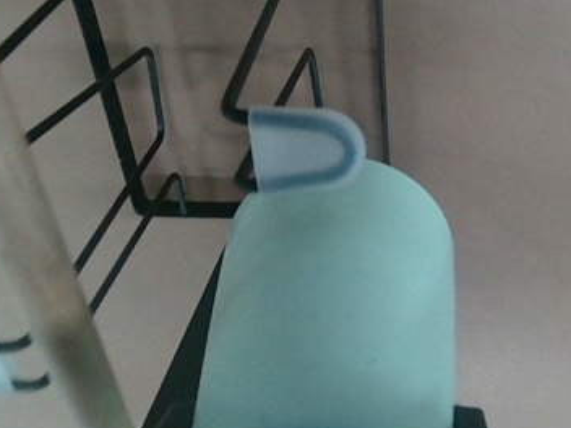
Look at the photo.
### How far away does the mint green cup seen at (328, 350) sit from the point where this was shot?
5.1 in

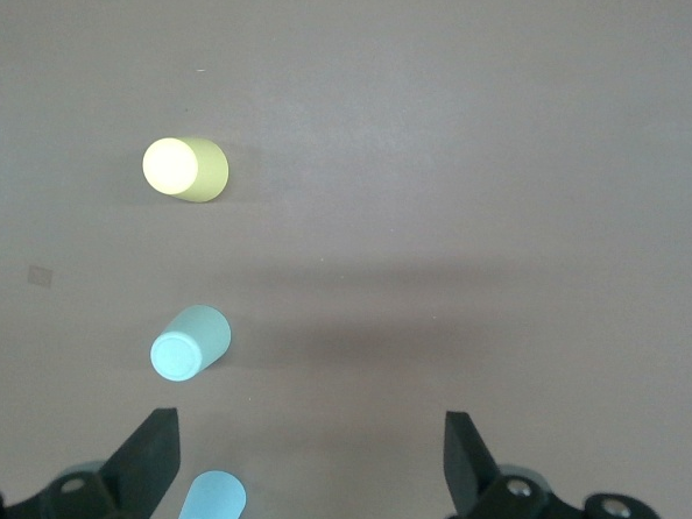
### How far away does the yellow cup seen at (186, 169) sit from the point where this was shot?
17.8 in

